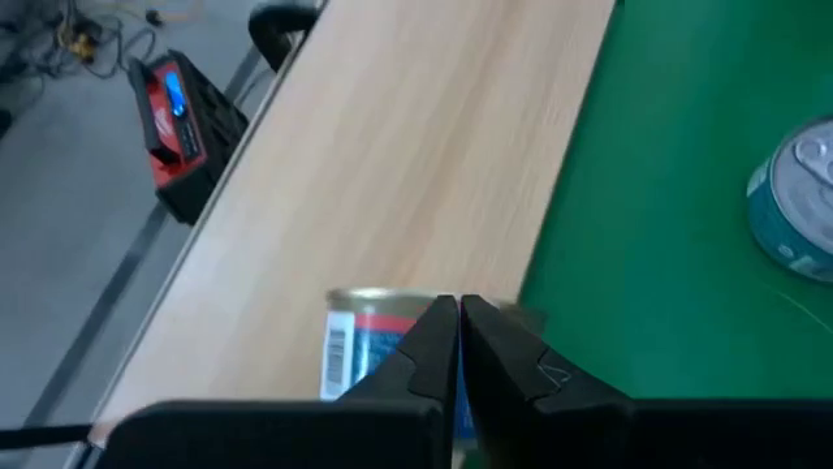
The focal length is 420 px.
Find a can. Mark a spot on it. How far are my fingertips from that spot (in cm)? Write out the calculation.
Where the fingertips would meet: pixel (459, 312), depth ≈ 11.0 cm
Can: pixel (790, 183), depth ≈ 20.5 cm
Forward = object depth - fingertip depth = 20.5 - 11.0 = 9.5 cm
Right of the fingertips ≈ 17.2 cm
Down from the fingertips ≈ -4.6 cm
Total distance = √(forward² + right² + down²) = √(9.5² + 17.2² + (-4.6)²) = 20.2 cm
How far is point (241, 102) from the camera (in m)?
1.556
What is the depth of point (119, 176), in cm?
159.8
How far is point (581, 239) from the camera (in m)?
0.251
